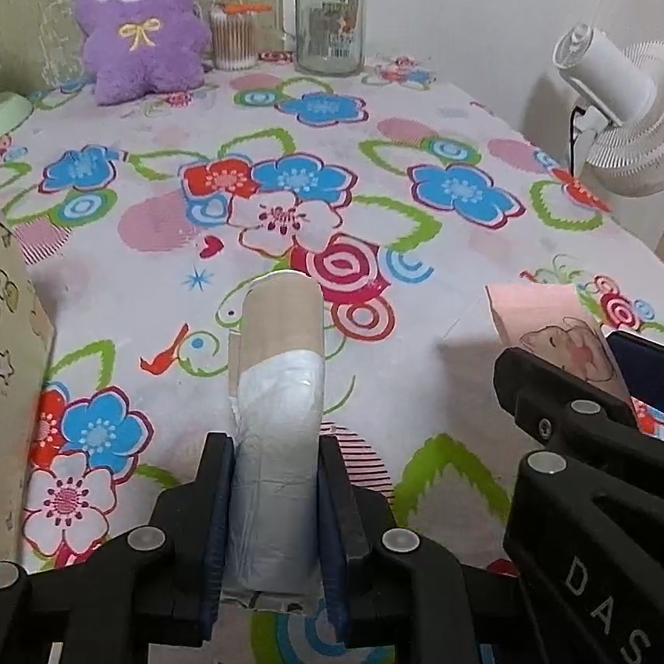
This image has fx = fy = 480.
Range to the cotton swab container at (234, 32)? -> about 18.7 inches
